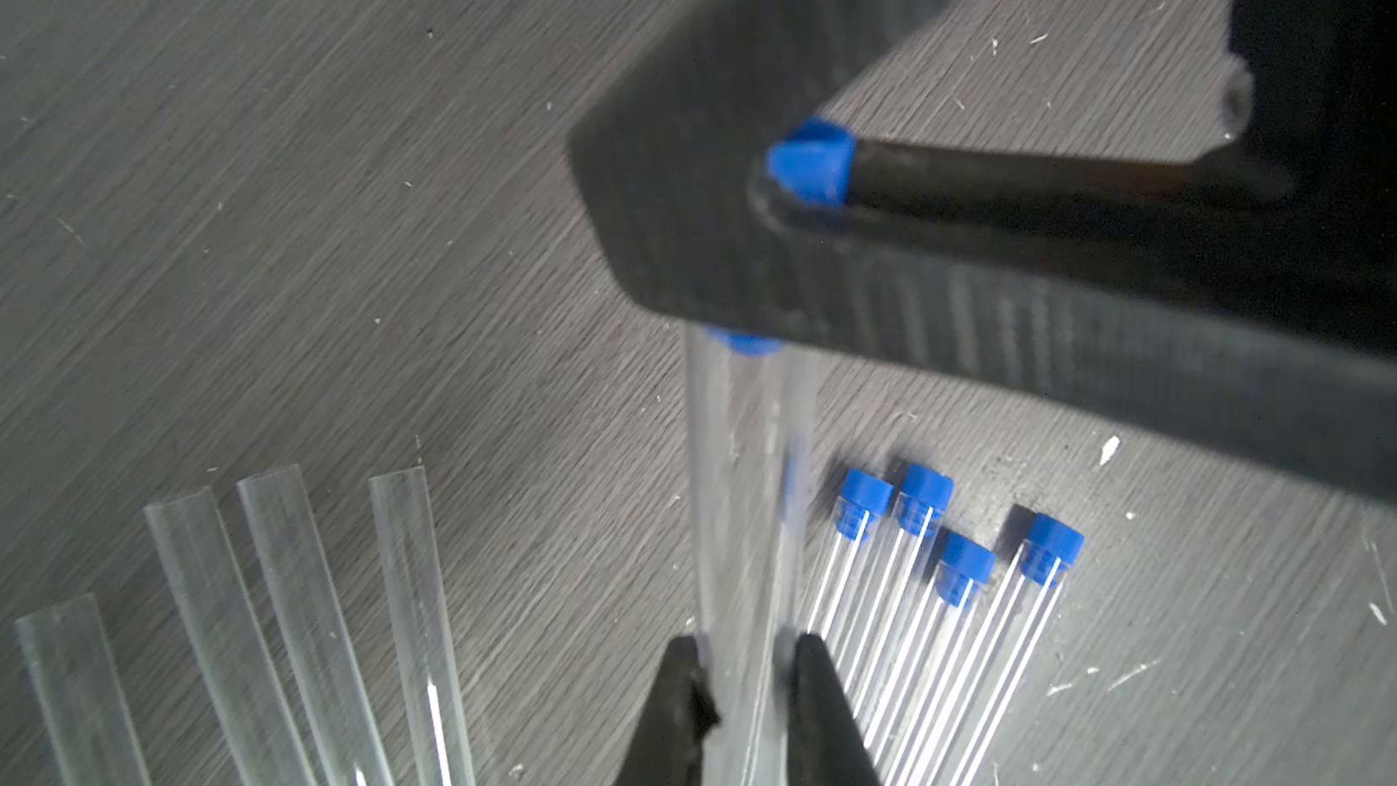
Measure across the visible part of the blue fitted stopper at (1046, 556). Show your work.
True size ≈ 2.1 cm
Edges: (1034, 582), (1063, 524)
Size in the image = √((1063 − 1034)² + (582 − 524)²) = 65 px
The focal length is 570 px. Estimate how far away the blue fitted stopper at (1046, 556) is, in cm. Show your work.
Depth = focal length × true size / size in the image = 570 × 2.1 / 65 = 18.4 cm
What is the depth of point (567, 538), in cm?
18.9
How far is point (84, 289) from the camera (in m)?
0.180
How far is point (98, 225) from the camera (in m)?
0.182
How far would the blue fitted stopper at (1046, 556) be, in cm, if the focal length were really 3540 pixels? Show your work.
Depth = focal length × true size / size in the image = 3540 × 2.1 / 65 = 114.4 cm
